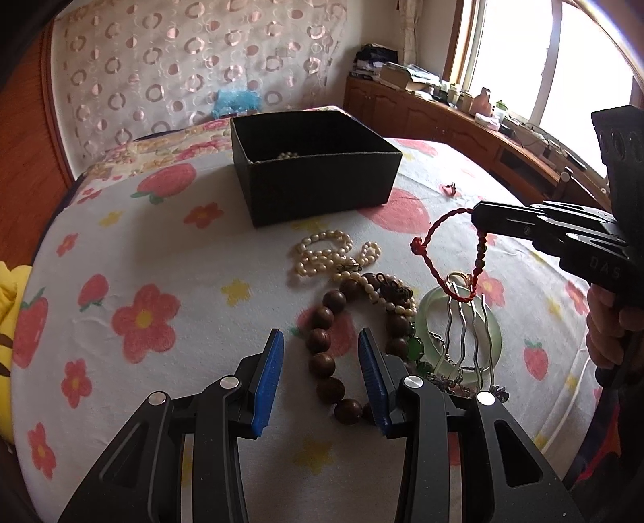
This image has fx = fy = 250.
Identify whichever of pixel column 258, row 479 and pixel column 374, row 326 lies farther from the camera. Answer in a sentence. It would be pixel column 374, row 326.
What's the camera-distance offset of pixel column 242, row 159 beyond pixel column 302, row 470? No need to be exact. Tell me briefly. Looks like 8 cm.
I'd like the distance from the camera to pixel column 223, row 348. No need to be exact. Answer in a sentence. I'd estimate 13 cm.
From the camera, how far is pixel column 412, row 367? No need to be exact. Tell me briefly. Roughly 13 cm from the viewpoint.
Looking at this photo, what's the depth of pixel column 442, row 87? No need to be exact. Tell me briefly. Estimated at 126 cm.
